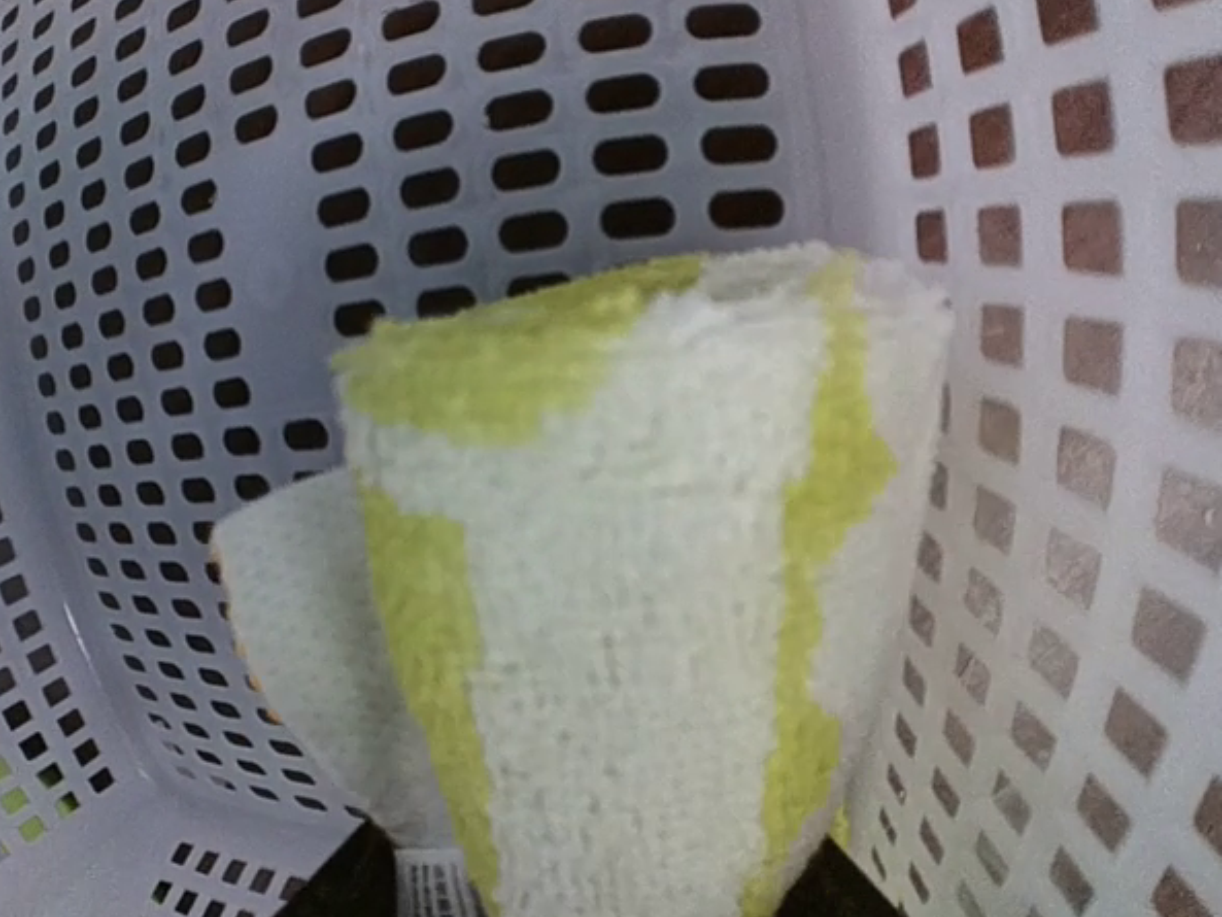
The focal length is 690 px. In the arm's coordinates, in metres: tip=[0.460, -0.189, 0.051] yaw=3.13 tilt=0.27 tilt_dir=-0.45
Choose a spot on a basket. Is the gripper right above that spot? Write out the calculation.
Basket: pixel (184, 174)
Where the gripper would land: (633, 708)
Error right in the picture ≈ -0.085 m
Error up in the picture ≈ 0.101 m
Picture right, in the arm's axes = (cos(yaw), sin(yaw)) = (cos(3.13), sin(3.13)) = (-1.000, 0.012)
Picture up, in the arm's axes = (-sin(yaw), cos(yaw)) = (-0.012, -1.000)
Move = error right * picture right + error up * picture up = -0.085 * (-1.000, 0.012) + 0.101 * (-0.012, -1.000) = (0.084, -0.102) m
New position = tip + move = (0.460, -0.189) + (0.084, -0.102) = (0.544, -0.291) m
Length of the move = sqrt(0.084^2 + (-0.102)^2) = 0.132 m
Lined up (within 0.02 m)? 0.132 >= 0.02, so no
